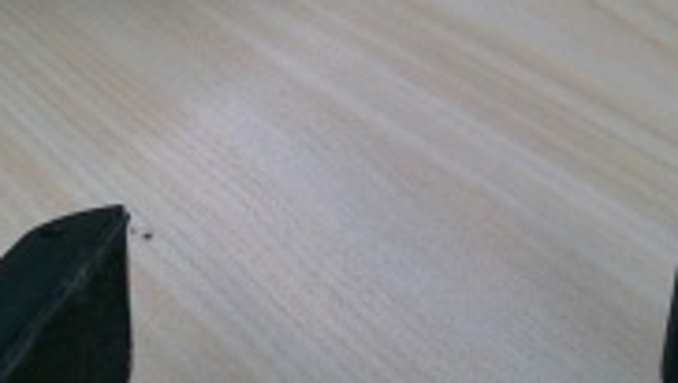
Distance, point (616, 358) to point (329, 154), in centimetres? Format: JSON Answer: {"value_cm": 6.7}
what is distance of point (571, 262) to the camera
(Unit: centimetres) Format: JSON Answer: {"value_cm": 15.2}
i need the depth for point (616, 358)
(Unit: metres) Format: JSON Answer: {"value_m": 0.142}
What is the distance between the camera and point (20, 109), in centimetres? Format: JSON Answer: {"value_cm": 17.1}
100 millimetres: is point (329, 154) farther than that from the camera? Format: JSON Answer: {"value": true}
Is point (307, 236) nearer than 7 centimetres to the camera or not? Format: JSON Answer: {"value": false}
